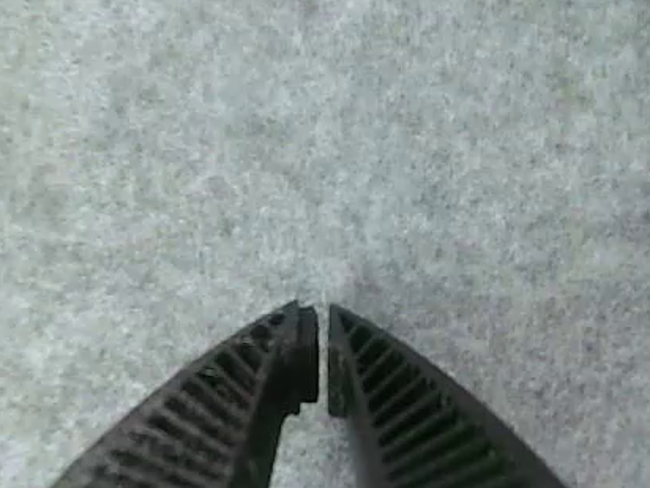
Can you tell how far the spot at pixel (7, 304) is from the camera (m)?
The camera is 0.140 m from the spot at pixel (7, 304).

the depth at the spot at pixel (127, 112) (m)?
Approximately 0.138 m.

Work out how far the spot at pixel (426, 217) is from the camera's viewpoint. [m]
Approximately 0.135 m.

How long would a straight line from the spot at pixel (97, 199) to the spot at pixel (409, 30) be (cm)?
approx 6.7 cm

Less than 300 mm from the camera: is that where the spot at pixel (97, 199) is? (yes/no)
yes

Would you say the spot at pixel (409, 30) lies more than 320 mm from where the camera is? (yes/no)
no

